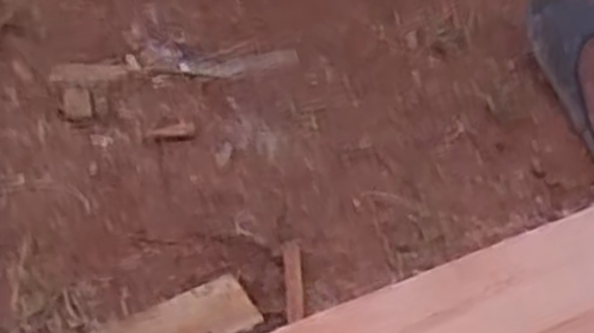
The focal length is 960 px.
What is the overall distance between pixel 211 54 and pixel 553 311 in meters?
0.611

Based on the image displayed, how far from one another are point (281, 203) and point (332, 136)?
88mm

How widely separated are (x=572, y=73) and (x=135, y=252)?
461 mm

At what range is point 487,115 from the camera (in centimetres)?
97.7

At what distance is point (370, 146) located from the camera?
93.5cm

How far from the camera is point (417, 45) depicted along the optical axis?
107.3cm

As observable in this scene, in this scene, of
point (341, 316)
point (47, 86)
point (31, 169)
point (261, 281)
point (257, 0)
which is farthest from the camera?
point (257, 0)

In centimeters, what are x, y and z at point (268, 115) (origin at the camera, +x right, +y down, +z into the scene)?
(-2.7, -5.0, 95.4)

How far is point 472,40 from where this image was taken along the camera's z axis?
3.466 feet

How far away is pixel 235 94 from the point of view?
3.218 ft

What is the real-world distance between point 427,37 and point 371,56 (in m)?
0.072

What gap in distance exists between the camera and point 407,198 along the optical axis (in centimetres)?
86.3

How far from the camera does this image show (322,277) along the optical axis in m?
0.783

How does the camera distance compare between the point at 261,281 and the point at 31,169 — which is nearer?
the point at 261,281

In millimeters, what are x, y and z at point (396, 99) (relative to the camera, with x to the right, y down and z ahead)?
(104, -70, 1000)

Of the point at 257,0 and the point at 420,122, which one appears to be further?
the point at 257,0

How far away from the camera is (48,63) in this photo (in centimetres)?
100.9

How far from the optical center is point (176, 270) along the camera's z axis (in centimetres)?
79.5

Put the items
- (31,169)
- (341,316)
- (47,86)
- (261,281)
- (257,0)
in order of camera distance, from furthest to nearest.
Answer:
1. (257,0)
2. (47,86)
3. (31,169)
4. (261,281)
5. (341,316)

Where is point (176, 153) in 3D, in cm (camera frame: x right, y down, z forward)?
(-10.7, -1.1, 86.1)

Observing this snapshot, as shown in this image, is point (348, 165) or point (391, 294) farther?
point (348, 165)

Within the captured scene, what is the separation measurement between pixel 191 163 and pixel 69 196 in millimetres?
110

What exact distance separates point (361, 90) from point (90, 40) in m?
0.291
